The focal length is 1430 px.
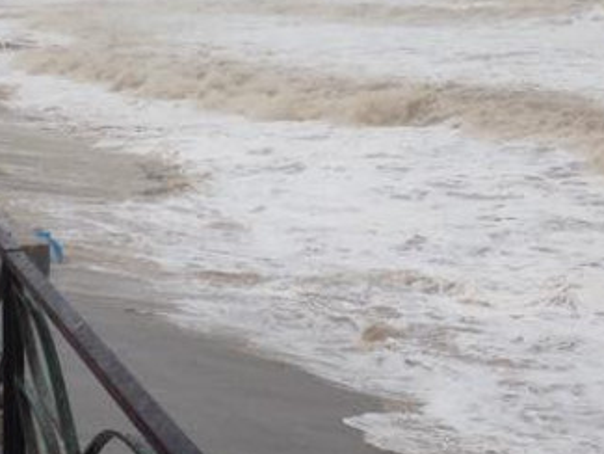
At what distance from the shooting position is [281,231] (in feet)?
38.8

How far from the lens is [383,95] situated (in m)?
22.8

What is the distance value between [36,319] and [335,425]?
3322mm

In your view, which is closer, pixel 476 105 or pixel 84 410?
pixel 84 410

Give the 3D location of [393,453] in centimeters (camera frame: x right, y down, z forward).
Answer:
(39, 98, 629)

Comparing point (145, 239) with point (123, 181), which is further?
point (123, 181)

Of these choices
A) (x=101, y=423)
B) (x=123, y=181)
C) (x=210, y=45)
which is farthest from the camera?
(x=210, y=45)

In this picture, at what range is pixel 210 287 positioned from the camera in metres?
9.41

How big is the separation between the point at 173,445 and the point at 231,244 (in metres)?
8.76

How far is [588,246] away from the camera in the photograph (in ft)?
37.4

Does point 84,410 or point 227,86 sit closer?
point 84,410

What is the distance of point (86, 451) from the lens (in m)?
3.14

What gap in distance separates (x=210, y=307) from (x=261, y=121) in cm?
1300

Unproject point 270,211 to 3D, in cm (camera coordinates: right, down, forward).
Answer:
(-29, -14, 1292)

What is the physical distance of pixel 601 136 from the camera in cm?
1856

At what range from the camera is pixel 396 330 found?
332 inches

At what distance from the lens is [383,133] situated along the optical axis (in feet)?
66.4

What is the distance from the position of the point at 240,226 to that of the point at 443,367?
4.60 meters

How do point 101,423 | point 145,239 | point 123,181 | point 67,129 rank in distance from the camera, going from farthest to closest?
point 67,129 > point 123,181 > point 145,239 > point 101,423

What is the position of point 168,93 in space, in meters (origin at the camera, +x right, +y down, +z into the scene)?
(-2.42, -2.40, 25.76)

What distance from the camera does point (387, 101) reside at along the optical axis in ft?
73.5

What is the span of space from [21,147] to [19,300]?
13.5 meters

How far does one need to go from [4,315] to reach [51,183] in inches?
401
